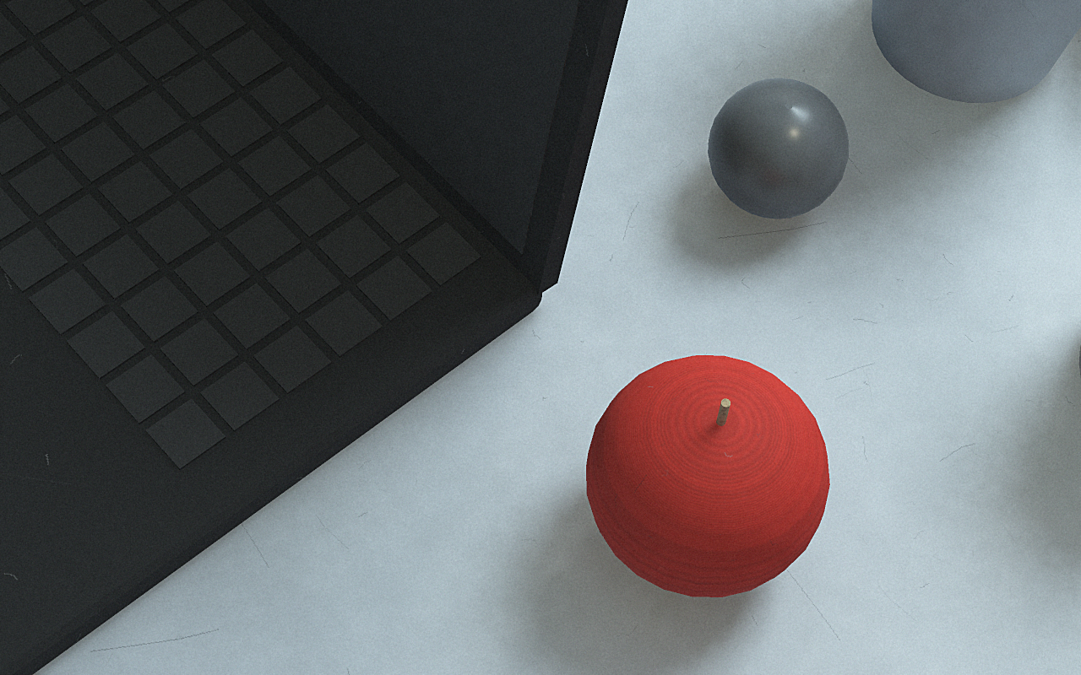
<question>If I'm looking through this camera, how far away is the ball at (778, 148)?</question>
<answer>About 25.3 inches from the camera.</answer>
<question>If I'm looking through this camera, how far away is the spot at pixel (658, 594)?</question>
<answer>About 24.0 inches from the camera.</answer>
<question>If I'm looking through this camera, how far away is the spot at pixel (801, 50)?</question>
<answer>About 28.0 inches from the camera.</answer>
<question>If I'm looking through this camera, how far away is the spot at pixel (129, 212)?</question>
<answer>About 25.6 inches from the camera.</answer>
